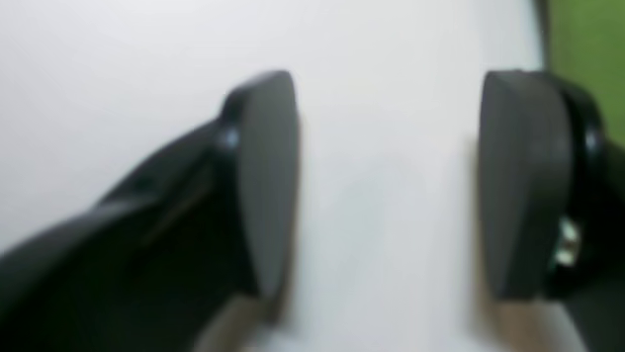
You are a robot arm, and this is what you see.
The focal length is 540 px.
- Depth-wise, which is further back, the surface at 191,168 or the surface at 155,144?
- the surface at 155,144
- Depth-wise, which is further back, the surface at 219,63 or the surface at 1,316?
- the surface at 219,63
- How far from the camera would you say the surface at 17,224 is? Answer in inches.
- 4.7 inches
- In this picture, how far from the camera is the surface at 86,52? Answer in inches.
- 4.7 inches
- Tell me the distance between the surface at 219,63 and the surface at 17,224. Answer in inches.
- 2.0 inches
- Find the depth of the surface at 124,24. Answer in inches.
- 4.7 inches
